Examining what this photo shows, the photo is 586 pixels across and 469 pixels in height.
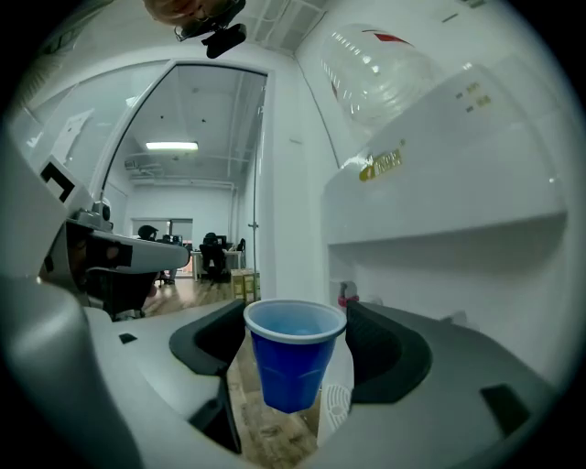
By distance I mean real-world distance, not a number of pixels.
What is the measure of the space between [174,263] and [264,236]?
0.54 metres

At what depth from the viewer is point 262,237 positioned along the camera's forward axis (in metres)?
0.65

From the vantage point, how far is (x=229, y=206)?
402.3cm

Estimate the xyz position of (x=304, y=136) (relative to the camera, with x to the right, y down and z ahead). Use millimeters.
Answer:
(75, -633, 799)

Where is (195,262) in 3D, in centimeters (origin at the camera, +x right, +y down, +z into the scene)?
(-250.9, 74.8, 309.7)

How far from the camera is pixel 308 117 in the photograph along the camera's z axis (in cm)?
75.3

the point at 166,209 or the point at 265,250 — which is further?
the point at 166,209

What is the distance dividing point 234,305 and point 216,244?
3.32 meters

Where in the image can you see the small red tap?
[345,295]

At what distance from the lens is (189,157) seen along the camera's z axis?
282.8 cm

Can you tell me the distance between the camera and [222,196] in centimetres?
395.0

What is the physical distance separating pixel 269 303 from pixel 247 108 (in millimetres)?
3186

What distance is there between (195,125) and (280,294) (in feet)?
12.90

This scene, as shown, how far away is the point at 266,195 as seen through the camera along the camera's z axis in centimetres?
68.1

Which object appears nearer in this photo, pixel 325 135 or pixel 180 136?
pixel 325 135

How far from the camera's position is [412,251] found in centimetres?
28.0

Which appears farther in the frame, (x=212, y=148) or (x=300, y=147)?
(x=212, y=148)

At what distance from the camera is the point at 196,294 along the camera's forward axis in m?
2.09
